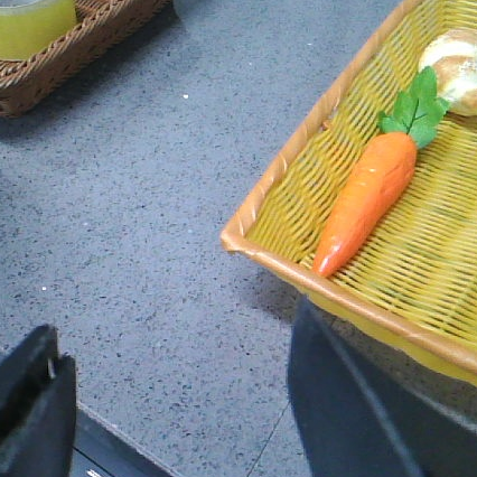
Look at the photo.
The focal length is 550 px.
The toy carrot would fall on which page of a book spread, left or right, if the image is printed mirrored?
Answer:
left
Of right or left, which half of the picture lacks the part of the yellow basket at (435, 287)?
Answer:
left
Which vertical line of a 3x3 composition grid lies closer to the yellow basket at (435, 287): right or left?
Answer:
right
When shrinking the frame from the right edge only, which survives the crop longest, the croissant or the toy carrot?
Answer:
the toy carrot
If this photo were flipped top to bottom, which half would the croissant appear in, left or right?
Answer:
right
